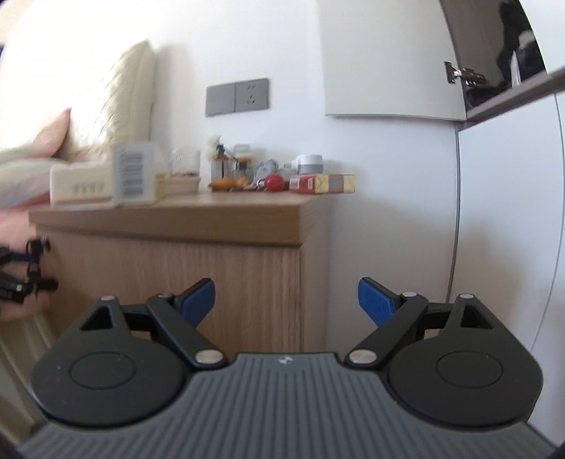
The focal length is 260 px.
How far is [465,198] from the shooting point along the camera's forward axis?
0.52 meters

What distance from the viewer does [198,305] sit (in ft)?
0.36

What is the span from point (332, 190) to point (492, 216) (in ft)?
1.18

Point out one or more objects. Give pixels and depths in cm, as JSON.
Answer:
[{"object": "red-and-gold pack", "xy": [321, 184], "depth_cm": 28.8}, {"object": "white wardrobe panel", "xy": [501, 230], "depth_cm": 35.8}]

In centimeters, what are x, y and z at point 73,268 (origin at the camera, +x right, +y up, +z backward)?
(-25.8, -6.0, -23.4)

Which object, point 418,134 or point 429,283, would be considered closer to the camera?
point 418,134

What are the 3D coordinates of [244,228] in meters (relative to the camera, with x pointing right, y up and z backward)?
(-0.027, -0.006, -0.166)

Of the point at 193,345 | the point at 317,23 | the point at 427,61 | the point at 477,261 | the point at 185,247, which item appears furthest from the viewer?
the point at 317,23

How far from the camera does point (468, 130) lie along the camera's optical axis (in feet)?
1.54

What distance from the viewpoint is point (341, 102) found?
0.57 metres

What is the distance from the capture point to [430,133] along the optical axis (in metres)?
0.55

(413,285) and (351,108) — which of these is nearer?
(351,108)

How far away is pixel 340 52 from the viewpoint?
0.54m

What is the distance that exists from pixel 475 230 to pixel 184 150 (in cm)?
67.8

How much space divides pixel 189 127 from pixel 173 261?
586mm

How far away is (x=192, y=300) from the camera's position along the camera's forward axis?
104 mm

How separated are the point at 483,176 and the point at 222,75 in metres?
0.69

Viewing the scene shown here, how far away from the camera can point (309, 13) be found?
555 mm
